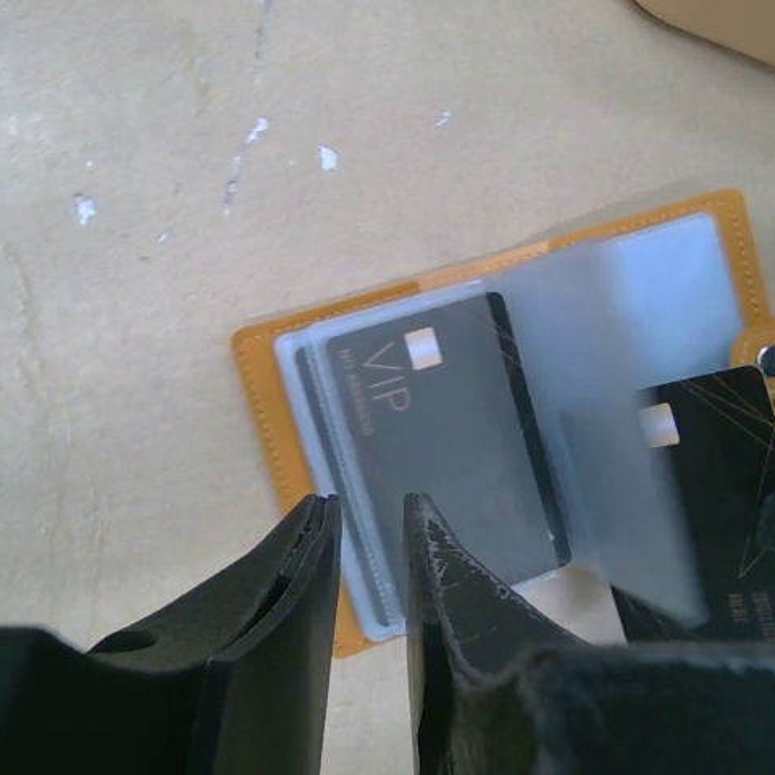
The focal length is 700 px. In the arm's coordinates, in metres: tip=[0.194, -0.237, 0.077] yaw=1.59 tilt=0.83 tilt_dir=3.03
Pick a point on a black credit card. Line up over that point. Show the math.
Black credit card: at (427, 372)
Where the gripper would land: (352, 480)
Error right in the image ~ 0.021 m
Error up in the image ~ 0.031 m
Image right, in the arm's axes = (cos(yaw), sin(yaw)) = (cos(1.59), sin(1.59)) = (-0.019, 1.000)
Image up, in the arm's axes = (-sin(yaw), cos(yaw)) = (-1.000, -0.019)
Move = error right * image right + error up * image up = 0.021 * (-0.019, 1.000) + 0.031 * (-1.000, -0.019) = (-0.031, 0.020) m
New position = tip + move = (0.194, -0.237) + (-0.031, 0.020) = (0.163, -0.217) m
Distance to move = sqrt((-0.031)**2 + 0.020**2) = 0.037 m
Lined up before moving (within 0.02 m)? 0.037 >= 0.02, so no
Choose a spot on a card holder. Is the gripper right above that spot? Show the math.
Card holder: at (764, 335)
Where the gripper would land: (352, 480)
Error right in the image ~ 0.112 m
Error up in the image ~ 0.041 m
Image right, in the arm's axes = (cos(yaw), sin(yaw)) = (cos(1.59), sin(1.59)) = (-0.019, 1.000)
Image up, in the arm's axes = (-sin(yaw), cos(yaw)) = (-1.000, -0.019)
Move = error right * image right + error up * image up = 0.112 * (-0.019, 1.000) + 0.041 * (-1.000, -0.019) = (-0.043, 0.111) m
New position = tip + move = (0.194, -0.237) + (-0.043, 0.111) = (0.151, -0.126) m
Distance to move = sqrt((-0.043)**2 + 0.111**2) = 0.119 m
Lined up (within 0.02 m)? 0.119 >= 0.02, so no
